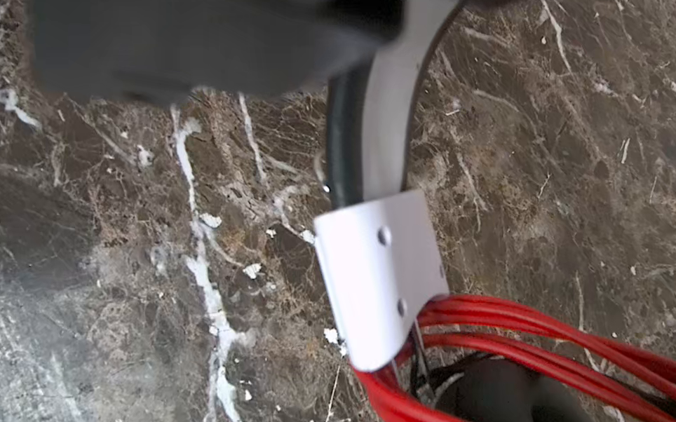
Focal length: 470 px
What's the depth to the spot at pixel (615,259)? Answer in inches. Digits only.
13.7
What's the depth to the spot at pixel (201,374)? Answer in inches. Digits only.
12.1
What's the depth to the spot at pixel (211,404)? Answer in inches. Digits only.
12.0
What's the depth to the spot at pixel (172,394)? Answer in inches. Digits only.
12.0
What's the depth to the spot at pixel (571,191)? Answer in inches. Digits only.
14.2
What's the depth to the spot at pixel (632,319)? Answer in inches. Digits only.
13.2
